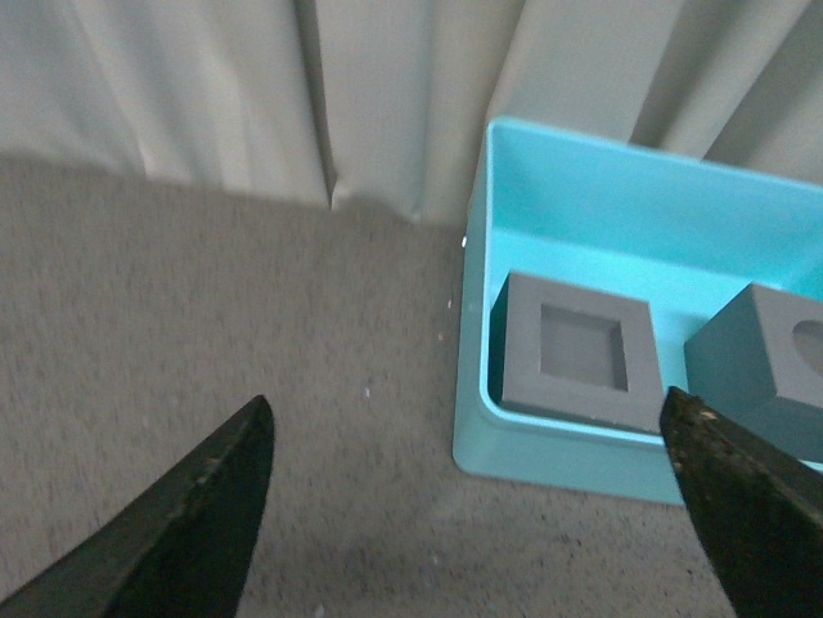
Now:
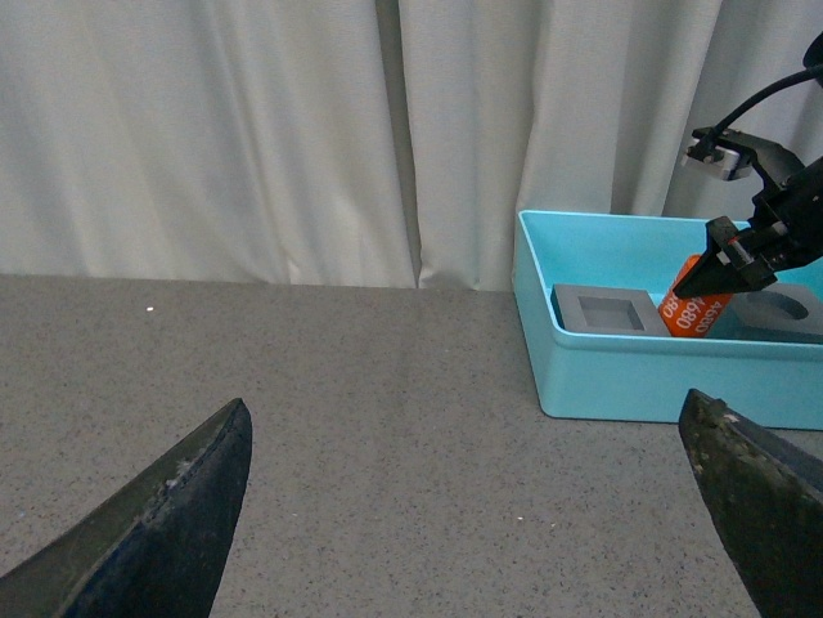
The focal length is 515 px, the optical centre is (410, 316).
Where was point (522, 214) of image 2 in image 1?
[494, 127]
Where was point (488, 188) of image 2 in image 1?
[445, 75]
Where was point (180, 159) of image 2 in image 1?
out of view
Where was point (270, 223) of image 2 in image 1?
[97, 79]
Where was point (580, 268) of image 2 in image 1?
[564, 214]
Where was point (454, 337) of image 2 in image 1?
[360, 305]
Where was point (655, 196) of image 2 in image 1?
[701, 129]
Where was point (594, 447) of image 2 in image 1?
[512, 531]
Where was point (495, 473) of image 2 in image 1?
[358, 569]
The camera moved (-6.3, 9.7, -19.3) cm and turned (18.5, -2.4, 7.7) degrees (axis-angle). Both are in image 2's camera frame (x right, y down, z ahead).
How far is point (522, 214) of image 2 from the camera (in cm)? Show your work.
In image 1: (494, 127)
Lens distortion: small
With the camera's turn undone = (494, 127) rotated by (-18.5, 2.4, -7.7) degrees = (496, 290)
Shift in y = 290 - 214 = 76 px
Pixels from centre = 290 - 316 = -26 px
Depth = (focal length * move down - pixels from centre * move ahead) / shift = (515 * 9.7 - (-26) * (-19.3)) / 76 = (4995.5 - 501.8) / 76 = 4493.7 / 76 = 59.1 cm
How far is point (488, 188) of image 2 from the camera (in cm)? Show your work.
In image 1: (445, 75)
Lens distortion: small
With the camera's turn undone = (445, 75) rotated by (-18.5, 2.4, -7.7) degrees = (444, 252)
Shift in y = 252 - 188 = 64 px
Pixels from centre = 252 - 316 = -64 px
Depth = (focal length * move down - pixels from centre * move ahead) / shift = (515 * 9.7 - (-64) * (-19.3)) / 64 = (4995.5 - 1235.2) / 64 = 3760.3 / 64 = 58.8 cm
